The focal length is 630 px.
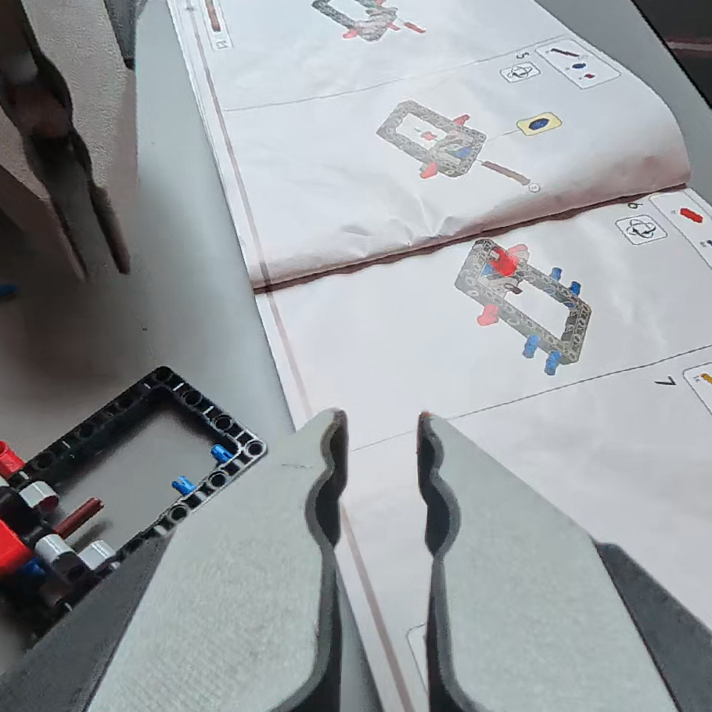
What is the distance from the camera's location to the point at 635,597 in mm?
78

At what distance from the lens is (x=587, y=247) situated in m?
0.263

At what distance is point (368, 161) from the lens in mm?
308

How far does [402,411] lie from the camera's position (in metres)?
0.215

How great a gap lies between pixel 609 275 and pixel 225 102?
0.696 ft

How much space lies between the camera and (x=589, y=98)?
30.9 cm

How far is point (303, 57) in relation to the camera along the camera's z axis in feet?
1.241

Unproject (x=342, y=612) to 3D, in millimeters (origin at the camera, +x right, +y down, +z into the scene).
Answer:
(-4, 77, 174)

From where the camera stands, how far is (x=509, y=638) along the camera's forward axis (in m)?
0.072

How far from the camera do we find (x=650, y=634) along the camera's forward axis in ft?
0.239

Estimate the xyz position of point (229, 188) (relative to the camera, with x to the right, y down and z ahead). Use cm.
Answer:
(-5.2, -6.6, 29.2)

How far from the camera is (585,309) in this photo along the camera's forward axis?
9.48 inches

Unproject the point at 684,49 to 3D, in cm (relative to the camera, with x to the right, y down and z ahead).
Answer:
(16.9, -14.8, 35.0)
